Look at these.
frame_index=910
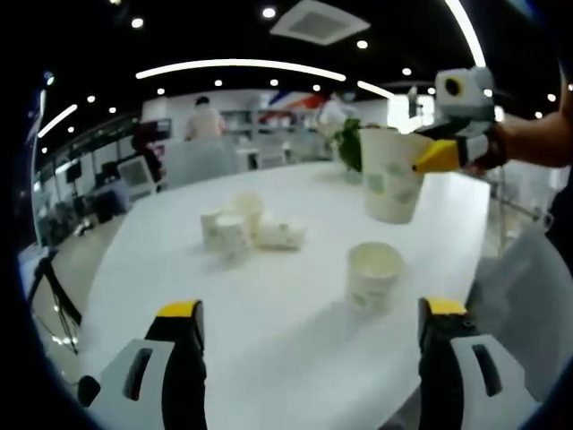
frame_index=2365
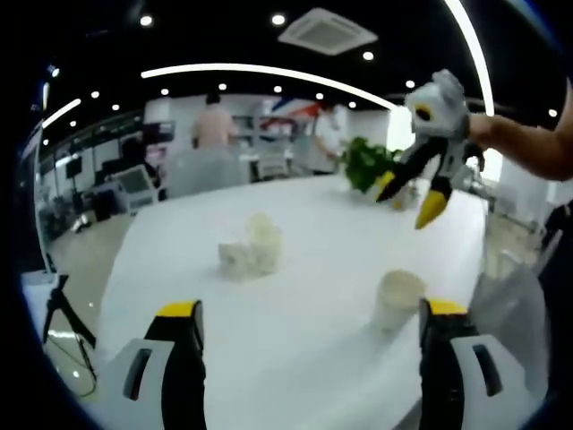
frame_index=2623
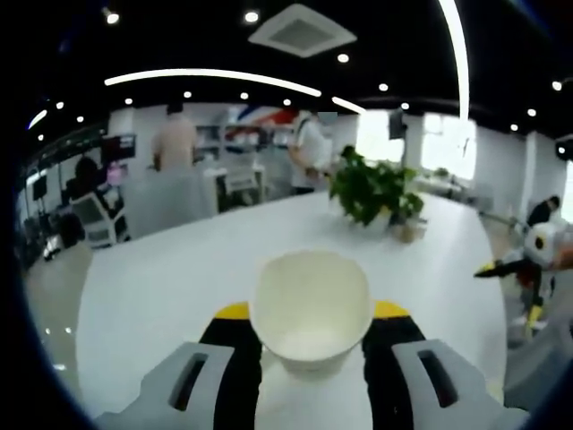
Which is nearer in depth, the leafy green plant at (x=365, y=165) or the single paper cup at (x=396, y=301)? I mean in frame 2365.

The single paper cup

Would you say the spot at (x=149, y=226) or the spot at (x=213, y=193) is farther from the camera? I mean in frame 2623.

The spot at (x=213, y=193)

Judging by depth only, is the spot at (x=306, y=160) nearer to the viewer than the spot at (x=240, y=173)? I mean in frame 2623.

Yes

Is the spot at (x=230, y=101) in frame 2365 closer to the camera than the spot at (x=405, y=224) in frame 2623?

No

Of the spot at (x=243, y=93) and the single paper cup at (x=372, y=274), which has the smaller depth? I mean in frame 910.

The single paper cup at (x=372, y=274)

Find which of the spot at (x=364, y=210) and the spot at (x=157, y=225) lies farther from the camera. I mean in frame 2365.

The spot at (x=364, y=210)

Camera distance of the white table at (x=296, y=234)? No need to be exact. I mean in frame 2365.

Around 58 cm

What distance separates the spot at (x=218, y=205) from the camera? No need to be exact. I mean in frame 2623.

Around 258 cm

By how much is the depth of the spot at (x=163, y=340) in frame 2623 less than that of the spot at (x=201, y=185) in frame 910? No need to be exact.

67 cm

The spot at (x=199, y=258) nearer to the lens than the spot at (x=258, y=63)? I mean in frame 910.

Yes

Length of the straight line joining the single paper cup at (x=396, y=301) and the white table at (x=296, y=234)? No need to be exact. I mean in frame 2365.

Around 39 cm

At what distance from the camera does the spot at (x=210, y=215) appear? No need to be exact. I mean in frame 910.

Around 34 cm

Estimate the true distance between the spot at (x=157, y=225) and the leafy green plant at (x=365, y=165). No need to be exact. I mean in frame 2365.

Around 89 cm

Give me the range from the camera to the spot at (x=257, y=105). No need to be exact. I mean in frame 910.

Around 461 cm

